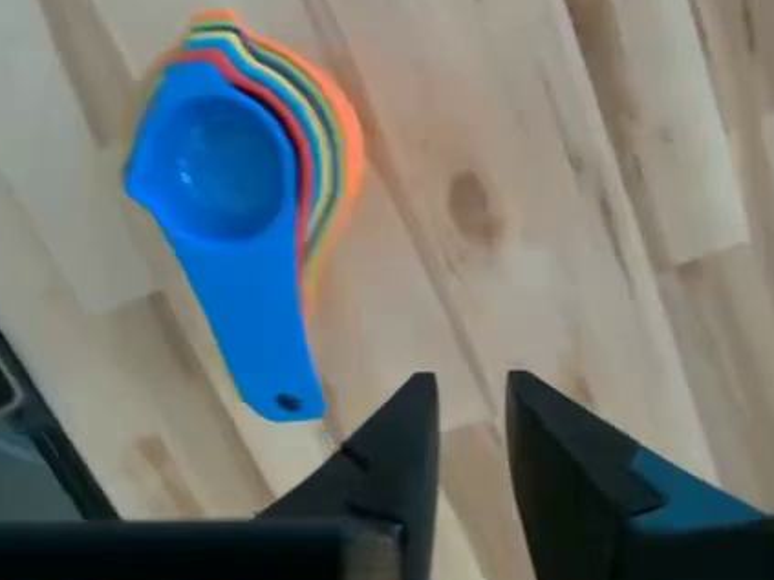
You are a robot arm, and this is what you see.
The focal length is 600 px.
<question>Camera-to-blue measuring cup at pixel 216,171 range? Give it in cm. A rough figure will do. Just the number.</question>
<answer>20</answer>
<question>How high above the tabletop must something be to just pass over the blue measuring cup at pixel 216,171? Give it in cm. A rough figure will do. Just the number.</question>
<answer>7</answer>
